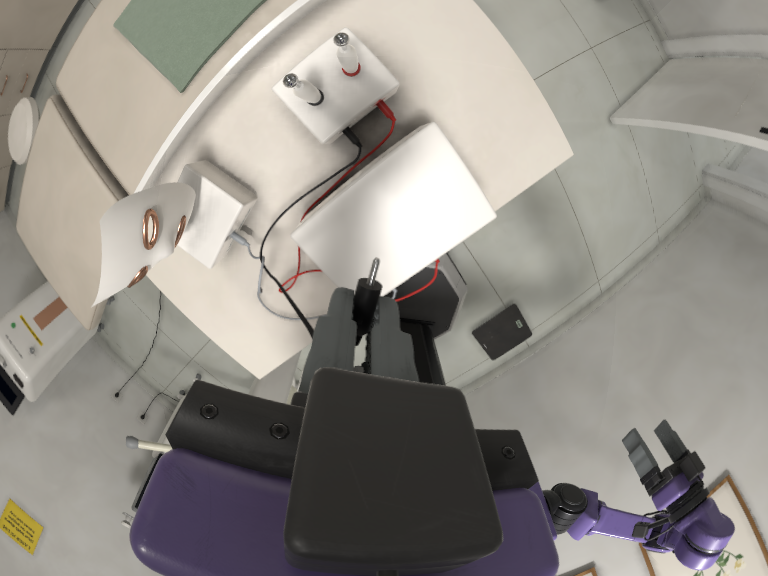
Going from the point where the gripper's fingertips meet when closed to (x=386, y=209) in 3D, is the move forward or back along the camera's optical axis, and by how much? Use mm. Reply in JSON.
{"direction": "forward", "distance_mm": 222}

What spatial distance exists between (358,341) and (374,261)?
0.05 m

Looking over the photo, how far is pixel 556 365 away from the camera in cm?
145.6

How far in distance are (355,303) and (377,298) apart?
0.44 inches

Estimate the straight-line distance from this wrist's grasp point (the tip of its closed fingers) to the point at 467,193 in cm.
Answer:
28.4

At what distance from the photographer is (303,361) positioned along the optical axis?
1.69m

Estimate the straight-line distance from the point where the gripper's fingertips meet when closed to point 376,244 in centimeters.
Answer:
25.6

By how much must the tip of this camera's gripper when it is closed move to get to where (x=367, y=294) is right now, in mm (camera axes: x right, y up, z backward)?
(5, 11, 19)

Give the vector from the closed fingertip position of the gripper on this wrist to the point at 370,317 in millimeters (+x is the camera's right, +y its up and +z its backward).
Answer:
(6, -1, 11)

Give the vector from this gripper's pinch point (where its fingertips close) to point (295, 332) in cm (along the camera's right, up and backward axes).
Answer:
(-17.5, -8.0, -44.7)

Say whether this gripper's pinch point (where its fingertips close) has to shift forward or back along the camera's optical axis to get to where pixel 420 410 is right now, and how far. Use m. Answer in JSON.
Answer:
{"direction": "back", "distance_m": 0.107}

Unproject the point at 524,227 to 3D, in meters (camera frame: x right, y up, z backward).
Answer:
(0.694, 0.299, -1.327)

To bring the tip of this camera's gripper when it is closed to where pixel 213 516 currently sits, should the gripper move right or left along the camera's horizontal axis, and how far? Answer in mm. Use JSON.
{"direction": "left", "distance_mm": 19}

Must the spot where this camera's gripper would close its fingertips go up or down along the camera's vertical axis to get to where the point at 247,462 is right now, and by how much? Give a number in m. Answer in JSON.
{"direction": "down", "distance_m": 0.023}

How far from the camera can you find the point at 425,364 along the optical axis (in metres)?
1.02

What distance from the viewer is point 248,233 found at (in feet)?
1.64

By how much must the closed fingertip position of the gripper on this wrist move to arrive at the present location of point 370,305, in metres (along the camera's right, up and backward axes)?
(0.006, 0.006, 0.015)

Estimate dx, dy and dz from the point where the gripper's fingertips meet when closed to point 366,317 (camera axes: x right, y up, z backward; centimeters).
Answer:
(0.4, 0.0, 1.2)

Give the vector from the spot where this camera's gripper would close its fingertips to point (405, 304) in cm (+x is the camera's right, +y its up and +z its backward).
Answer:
(10.2, -5.4, -106.4)
